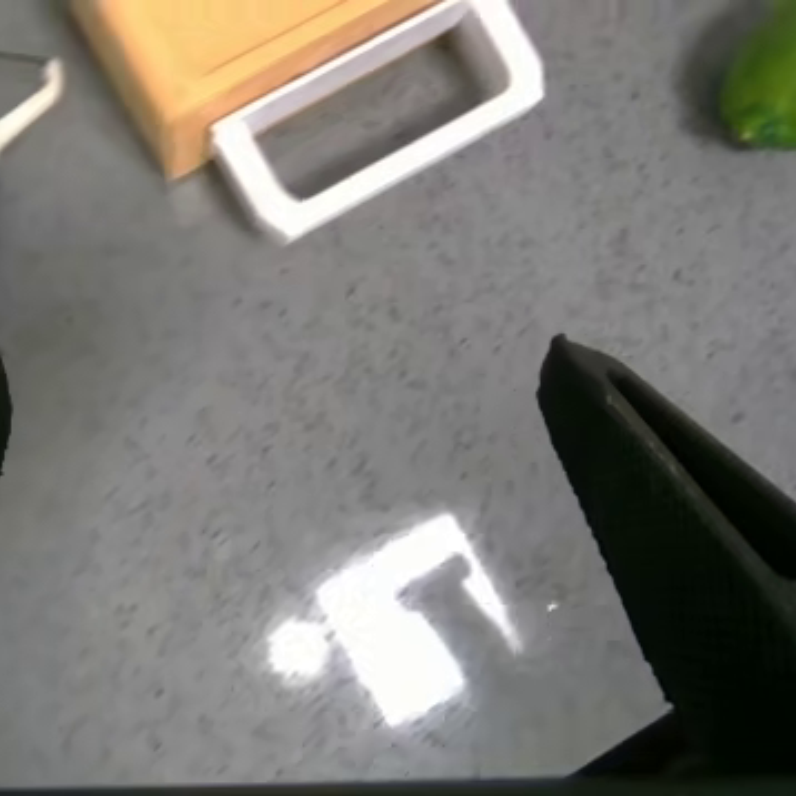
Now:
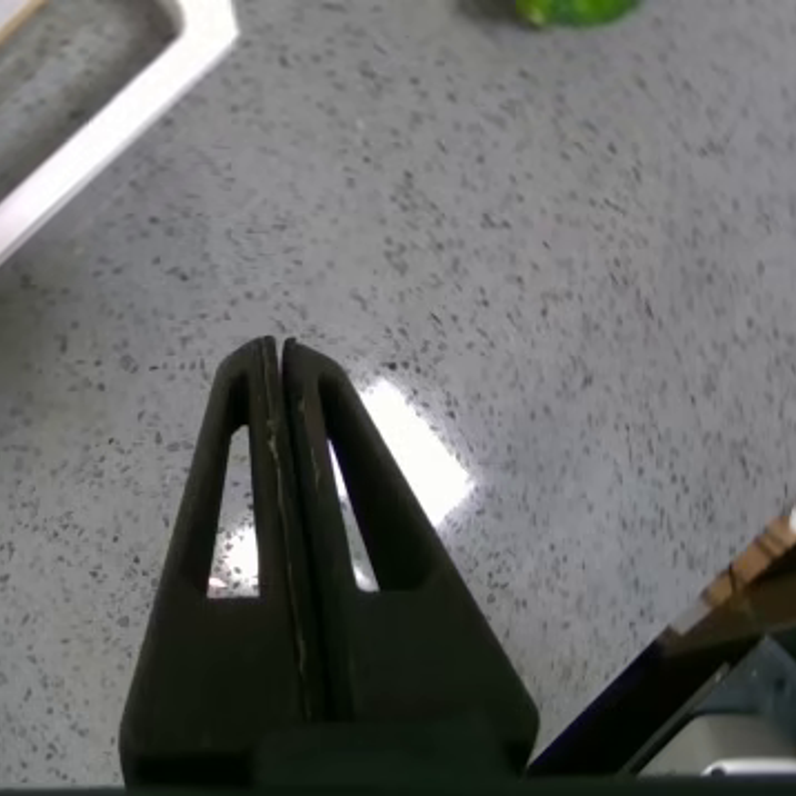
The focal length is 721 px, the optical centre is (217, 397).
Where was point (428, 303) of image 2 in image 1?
[621, 325]
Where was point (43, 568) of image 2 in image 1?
[294, 451]
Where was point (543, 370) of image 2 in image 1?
[703, 400]
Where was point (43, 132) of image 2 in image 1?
[374, 142]
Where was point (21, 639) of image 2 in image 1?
[264, 499]
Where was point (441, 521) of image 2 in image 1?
hidden
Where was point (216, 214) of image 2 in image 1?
[480, 225]
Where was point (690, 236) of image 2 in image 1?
out of view
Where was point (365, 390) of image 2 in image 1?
hidden
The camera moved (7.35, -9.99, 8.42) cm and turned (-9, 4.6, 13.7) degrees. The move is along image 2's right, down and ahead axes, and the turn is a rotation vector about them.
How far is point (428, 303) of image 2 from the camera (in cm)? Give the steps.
In image 1: (621, 325)
Lens distortion: small
With the camera's turn undone = (621, 325) rotated by (9, -4.6, -13.7) degrees = (521, 126)
Disparity in y = 126 - 303 = -177 px
Pixels from centre = 126 - 397 = -271 px
Depth = (focal length * move down - pixels from centre * move ahead) / disparity = (721 * (-9.99) - (-271) * 8.42) / (-177) = (-7202.79 - (-2281.82)) / (-177) = -4920.97 / (-177) = 27.8 cm
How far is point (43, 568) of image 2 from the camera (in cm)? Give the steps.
In image 1: (294, 451)
Lens distortion: small
With the camera's turn undone = (294, 451) rotated by (9, -4.6, -13.7) degrees = (233, 326)
Disparity in y = 326 - 568 = -242 px
Pixels from centre = 326 - 397 = -71 px
Depth = (focal length * move down - pixels from centre * move ahead) / disparity = (721 * (-9.99) - (-71) * 8.42) / (-242) = (-7202.79 - (-597.82)) / (-242) = -6604.97 / (-242) = 27.3 cm
